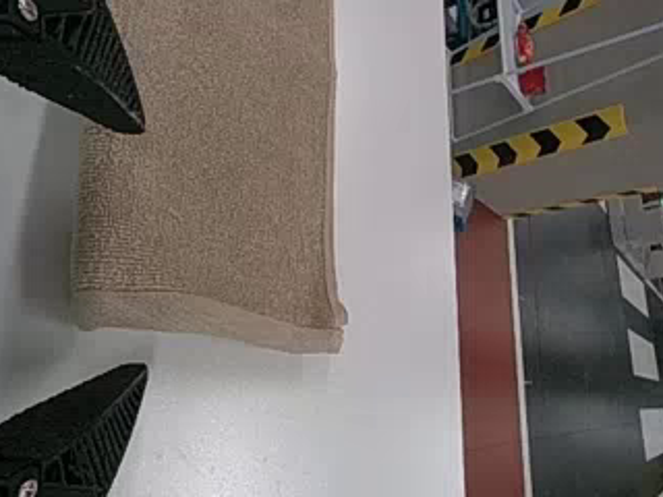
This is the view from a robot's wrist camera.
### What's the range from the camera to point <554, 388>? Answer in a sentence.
Point <554, 388> sits 3132 mm from the camera.

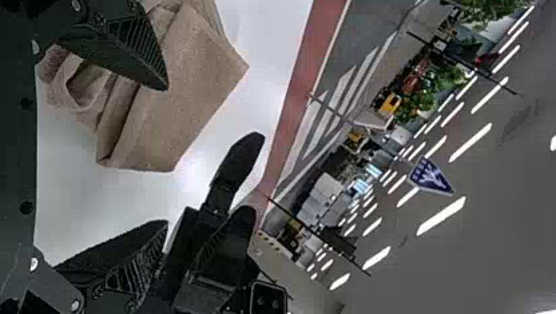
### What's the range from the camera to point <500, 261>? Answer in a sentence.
Point <500, 261> sits 3017 mm from the camera.

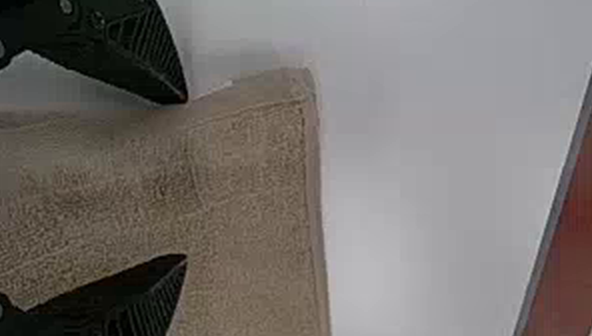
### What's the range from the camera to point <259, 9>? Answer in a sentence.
Point <259, 9> sits 208 mm from the camera.

